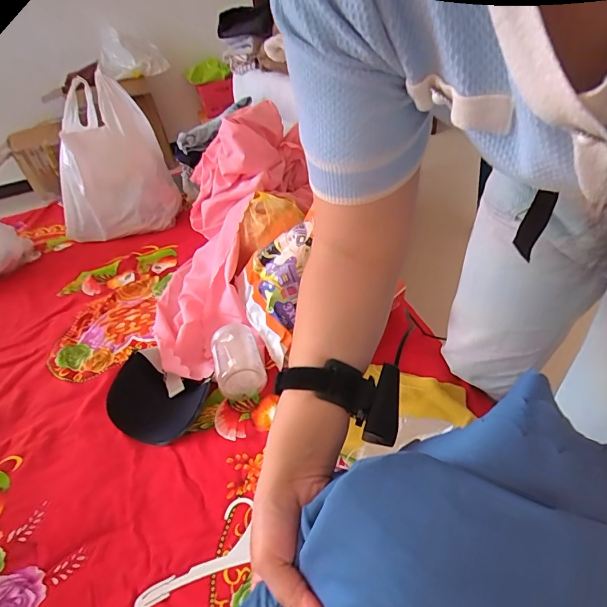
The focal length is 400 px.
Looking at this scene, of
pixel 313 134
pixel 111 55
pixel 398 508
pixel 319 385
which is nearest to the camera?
pixel 398 508

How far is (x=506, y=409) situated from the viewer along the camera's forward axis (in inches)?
11.28

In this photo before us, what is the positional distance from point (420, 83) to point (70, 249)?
1232 mm

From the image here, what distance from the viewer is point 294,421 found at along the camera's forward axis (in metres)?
0.33

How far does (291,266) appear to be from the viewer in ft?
2.19

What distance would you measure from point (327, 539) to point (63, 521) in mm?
512

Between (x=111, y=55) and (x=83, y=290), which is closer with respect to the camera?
(x=83, y=290)

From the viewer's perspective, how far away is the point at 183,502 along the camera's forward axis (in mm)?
593

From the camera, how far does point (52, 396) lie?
768mm

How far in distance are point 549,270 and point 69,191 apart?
112.6cm

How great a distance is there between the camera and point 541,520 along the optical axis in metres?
0.26

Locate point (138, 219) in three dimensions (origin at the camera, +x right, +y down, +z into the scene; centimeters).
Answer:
(-47.3, -24.1, 115.7)

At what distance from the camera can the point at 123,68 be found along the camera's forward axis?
214.5 centimetres

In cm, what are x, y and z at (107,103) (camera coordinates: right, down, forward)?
(-49.4, -50.5, 102.0)

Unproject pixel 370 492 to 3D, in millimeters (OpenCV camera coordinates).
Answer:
(44, 123, 265)

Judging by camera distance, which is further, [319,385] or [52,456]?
[52,456]

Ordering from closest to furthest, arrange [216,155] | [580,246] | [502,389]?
1. [580,246]
2. [502,389]
3. [216,155]

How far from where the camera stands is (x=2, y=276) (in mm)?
1034

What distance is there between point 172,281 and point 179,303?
5.63 inches

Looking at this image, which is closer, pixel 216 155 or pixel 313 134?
pixel 313 134

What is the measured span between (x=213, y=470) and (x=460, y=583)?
451 millimetres

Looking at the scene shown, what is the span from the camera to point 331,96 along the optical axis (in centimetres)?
26.8

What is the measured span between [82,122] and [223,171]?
45.7 centimetres
